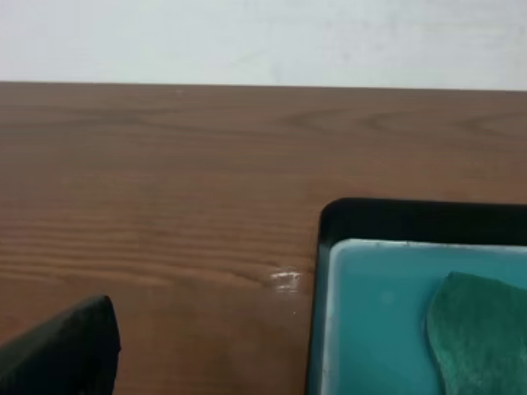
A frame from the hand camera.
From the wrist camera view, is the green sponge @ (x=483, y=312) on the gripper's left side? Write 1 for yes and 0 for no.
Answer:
0
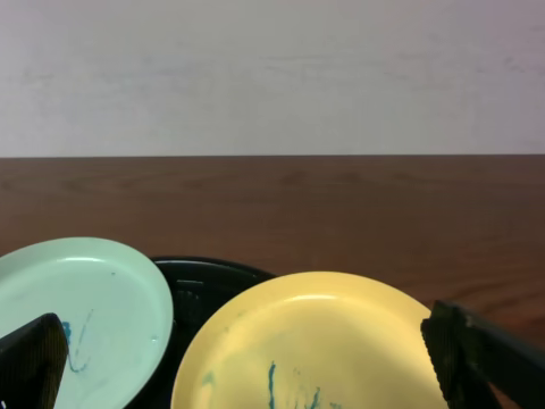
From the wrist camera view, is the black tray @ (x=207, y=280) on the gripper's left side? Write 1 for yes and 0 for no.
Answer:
1
